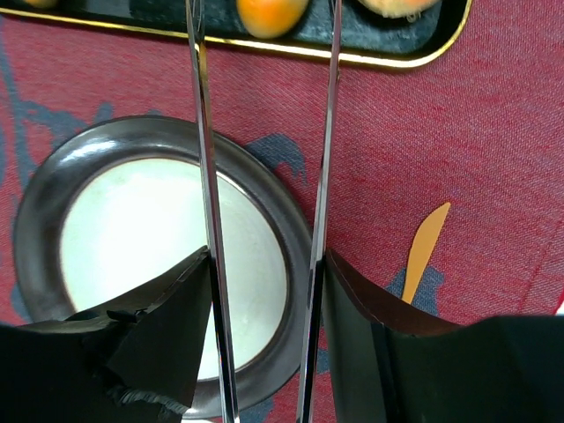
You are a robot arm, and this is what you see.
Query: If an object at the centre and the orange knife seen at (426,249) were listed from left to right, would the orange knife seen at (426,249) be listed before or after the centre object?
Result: after
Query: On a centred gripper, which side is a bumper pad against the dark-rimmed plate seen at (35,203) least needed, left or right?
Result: right
